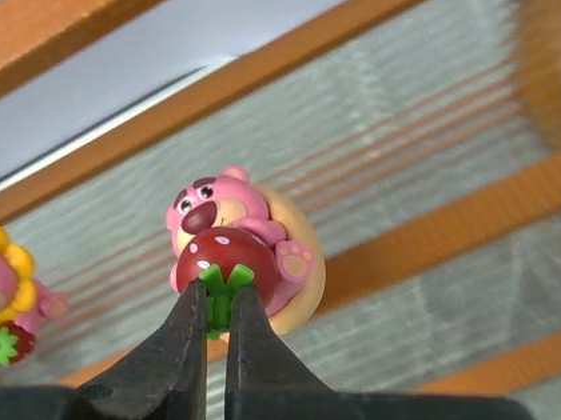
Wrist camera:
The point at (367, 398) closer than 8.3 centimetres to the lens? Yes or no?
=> yes
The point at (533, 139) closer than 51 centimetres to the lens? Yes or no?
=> yes
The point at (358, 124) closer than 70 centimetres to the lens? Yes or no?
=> yes
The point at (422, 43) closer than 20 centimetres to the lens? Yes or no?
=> no
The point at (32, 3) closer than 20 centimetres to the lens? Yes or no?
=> yes
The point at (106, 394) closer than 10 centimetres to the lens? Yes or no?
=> yes
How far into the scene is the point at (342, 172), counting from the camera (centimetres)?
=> 41.3
